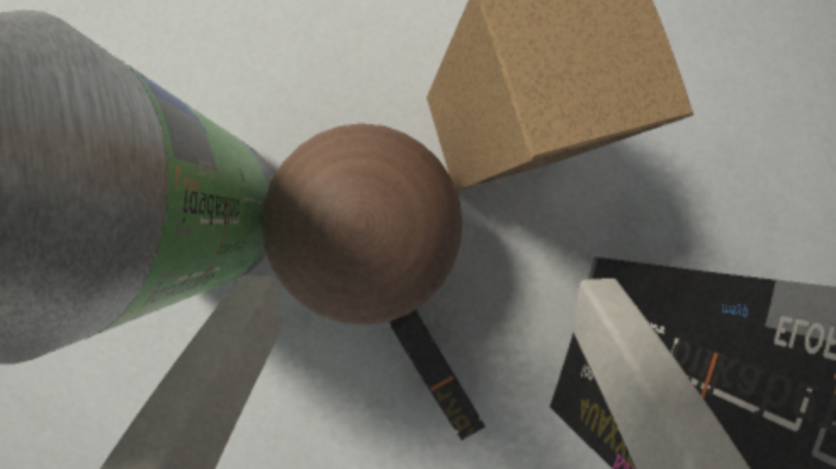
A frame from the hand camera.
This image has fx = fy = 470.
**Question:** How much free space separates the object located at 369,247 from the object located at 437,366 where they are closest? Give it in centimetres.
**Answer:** 0.6

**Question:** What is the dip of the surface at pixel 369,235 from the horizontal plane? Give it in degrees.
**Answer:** 9

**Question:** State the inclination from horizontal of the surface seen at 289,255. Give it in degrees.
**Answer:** 42

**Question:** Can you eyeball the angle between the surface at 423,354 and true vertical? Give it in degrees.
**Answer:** 90

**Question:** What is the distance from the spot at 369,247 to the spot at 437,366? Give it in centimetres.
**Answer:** 6.8

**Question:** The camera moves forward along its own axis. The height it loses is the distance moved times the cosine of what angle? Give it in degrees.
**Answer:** 5

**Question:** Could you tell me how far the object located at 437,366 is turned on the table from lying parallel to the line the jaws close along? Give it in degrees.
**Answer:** 60

